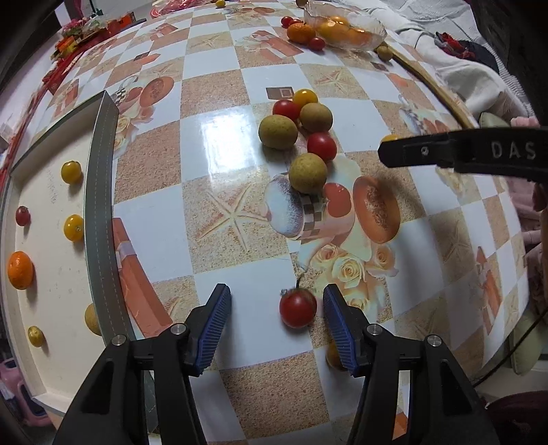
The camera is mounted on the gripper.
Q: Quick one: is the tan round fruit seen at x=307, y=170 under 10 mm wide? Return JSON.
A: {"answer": false}
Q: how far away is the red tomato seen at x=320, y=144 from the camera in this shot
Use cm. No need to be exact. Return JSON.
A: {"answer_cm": 13}
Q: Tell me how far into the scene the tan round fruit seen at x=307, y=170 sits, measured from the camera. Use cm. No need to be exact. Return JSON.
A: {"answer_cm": 12}
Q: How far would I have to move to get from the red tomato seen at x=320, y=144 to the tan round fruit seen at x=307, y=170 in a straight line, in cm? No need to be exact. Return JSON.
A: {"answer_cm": 3}
